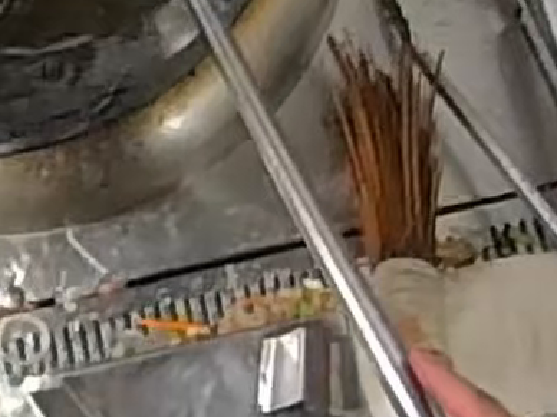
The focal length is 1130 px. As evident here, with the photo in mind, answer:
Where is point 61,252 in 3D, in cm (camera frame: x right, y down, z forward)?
(-16.5, 3.4, 86.0)

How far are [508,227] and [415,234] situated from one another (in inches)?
5.02

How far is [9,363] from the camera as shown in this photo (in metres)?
0.841

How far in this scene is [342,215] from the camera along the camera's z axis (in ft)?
2.826

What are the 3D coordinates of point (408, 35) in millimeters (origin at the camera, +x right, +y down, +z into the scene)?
(99, -133, 860)

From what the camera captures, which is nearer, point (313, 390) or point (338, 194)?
point (313, 390)

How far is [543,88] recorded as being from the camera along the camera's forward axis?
863 millimetres

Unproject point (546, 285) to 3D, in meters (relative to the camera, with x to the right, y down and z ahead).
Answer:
(0.184, 0.053, 0.779)

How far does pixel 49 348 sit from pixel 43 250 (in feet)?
0.245

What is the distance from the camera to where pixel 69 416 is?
74.6 centimetres

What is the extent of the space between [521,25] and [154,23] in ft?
0.977

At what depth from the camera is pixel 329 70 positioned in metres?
0.859

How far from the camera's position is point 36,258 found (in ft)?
2.816

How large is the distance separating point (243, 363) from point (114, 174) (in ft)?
0.546

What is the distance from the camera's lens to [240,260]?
0.866 m

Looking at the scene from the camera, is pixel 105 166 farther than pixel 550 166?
No

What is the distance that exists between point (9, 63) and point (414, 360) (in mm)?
365

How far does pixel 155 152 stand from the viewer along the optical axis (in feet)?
2.699

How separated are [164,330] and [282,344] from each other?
4.84 inches

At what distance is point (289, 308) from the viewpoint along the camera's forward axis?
849mm
